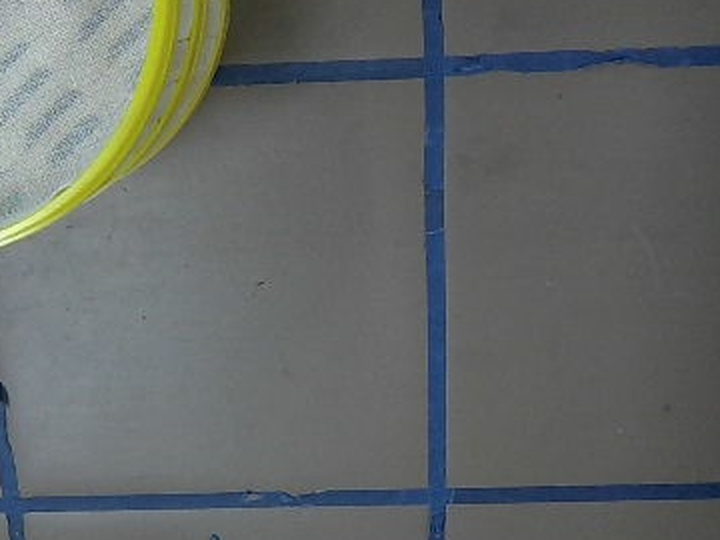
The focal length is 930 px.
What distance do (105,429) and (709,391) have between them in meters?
0.333

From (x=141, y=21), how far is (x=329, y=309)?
187mm

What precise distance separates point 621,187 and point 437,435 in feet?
0.546

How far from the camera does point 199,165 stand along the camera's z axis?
478mm

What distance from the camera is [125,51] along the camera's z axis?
14.80 inches

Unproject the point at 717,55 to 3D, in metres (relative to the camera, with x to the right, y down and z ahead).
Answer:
(0.174, -0.105, 0.455)

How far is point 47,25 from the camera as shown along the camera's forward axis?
37.5cm

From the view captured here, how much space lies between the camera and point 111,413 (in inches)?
20.41

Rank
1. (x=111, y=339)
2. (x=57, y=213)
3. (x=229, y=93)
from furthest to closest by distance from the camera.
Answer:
(x=111, y=339)
(x=229, y=93)
(x=57, y=213)

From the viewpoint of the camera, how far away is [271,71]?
46.4 cm

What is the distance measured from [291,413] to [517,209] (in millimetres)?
166

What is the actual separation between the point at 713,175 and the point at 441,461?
0.210m

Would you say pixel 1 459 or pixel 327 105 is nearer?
pixel 327 105

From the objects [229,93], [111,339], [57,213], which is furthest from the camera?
[111,339]

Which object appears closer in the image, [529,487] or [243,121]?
[243,121]

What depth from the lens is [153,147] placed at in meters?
0.422

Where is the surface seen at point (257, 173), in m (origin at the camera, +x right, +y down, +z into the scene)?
(-0.053, -0.050, 0.478)

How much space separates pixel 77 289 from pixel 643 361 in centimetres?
30.6

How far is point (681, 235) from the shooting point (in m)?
0.480

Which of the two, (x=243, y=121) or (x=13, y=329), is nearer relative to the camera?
(x=243, y=121)

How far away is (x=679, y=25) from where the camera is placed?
0.451m

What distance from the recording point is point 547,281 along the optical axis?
0.489 meters

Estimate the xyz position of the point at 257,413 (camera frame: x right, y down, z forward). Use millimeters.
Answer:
(-57, 79, 515)
